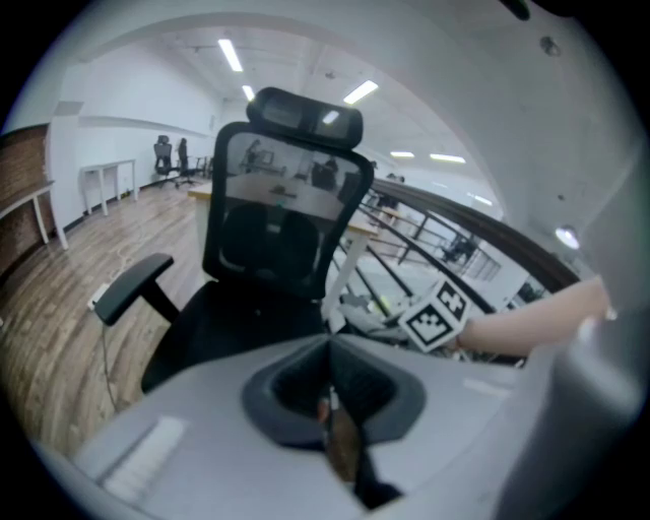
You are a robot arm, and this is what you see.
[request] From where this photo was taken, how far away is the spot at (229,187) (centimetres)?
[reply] approximately 39.5 centimetres
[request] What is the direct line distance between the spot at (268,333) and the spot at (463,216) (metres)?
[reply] approximately 0.740 metres
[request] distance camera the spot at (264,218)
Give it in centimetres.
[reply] approximately 44.3 centimetres
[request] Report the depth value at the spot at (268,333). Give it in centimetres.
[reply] approximately 43.4 centimetres
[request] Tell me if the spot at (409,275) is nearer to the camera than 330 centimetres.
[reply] yes
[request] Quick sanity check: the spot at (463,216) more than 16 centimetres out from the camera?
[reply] yes
